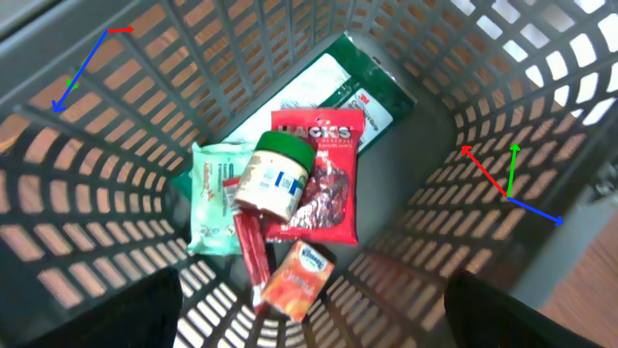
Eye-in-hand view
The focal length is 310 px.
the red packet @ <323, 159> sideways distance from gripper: Right by 1.4 centimeters.
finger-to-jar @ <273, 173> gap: 22.5 centimeters.
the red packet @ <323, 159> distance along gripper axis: 27.0 centimeters.
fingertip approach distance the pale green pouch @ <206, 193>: 24.1 centimeters.
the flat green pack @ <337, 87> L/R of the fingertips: Right.
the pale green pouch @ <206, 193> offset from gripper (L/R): Left by 12.1 centimeters.
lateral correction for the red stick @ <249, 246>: Left.
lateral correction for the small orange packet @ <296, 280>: Left.
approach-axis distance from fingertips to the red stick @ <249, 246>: 21.2 centimeters.
